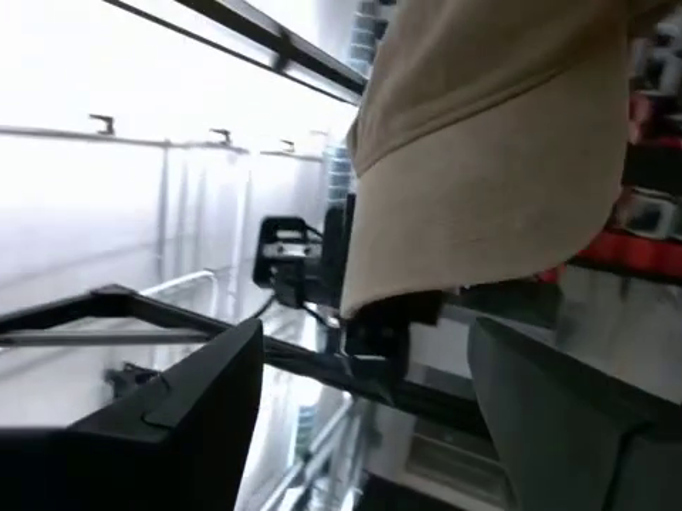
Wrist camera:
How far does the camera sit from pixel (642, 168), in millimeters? 549
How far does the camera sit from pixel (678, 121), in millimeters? 1915
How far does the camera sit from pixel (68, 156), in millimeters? 2013
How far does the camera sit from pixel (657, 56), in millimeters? 1853
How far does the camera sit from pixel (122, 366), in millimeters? 2663
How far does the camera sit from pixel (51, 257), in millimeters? 2051
